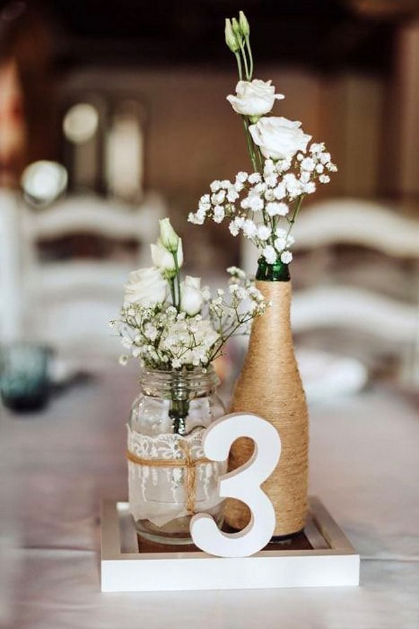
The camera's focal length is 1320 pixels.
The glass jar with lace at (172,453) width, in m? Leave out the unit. 0.11
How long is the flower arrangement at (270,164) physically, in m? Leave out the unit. 0.26
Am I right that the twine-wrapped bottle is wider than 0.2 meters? No.
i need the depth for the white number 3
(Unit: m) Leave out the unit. 1.36
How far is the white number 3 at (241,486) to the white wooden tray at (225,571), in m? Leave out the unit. 0.09
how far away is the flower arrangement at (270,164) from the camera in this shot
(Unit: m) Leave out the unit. 1.35
